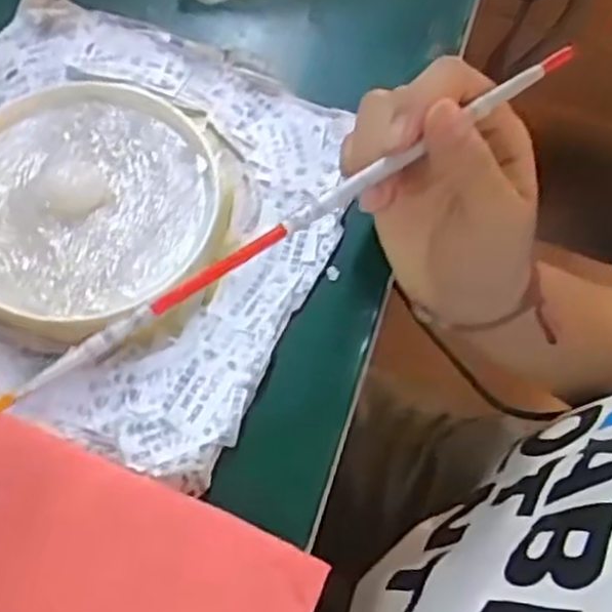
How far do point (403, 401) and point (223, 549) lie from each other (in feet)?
1.243

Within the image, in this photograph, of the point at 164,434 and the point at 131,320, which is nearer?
the point at 131,320

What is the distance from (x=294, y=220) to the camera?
28.4 centimetres

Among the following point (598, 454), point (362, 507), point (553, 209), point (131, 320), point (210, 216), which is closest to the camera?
point (131, 320)

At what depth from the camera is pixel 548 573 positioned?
28.5 cm

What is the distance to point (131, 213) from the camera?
35.7 cm

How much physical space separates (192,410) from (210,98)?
160 mm

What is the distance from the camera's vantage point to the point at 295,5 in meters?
0.424

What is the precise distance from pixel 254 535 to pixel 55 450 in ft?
0.280

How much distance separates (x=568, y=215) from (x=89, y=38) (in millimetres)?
802

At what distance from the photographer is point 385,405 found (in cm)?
67.0

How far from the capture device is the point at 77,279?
0.341m

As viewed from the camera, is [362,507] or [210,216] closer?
[210,216]

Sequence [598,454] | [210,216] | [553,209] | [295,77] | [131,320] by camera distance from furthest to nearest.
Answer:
[553,209] > [295,77] > [210,216] > [598,454] > [131,320]

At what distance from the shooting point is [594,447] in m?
0.325

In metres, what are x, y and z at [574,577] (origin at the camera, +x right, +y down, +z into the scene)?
(0.092, 0.093, 0.274)

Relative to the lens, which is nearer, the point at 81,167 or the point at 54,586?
the point at 54,586

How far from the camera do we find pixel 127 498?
311mm

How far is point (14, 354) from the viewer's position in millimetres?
339

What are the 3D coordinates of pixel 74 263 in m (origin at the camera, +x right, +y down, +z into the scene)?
(-0.099, -0.018, 0.345)

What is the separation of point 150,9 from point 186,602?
292 mm

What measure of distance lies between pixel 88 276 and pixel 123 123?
0.260ft

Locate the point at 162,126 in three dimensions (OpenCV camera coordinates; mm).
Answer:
(-66, -83, 372)
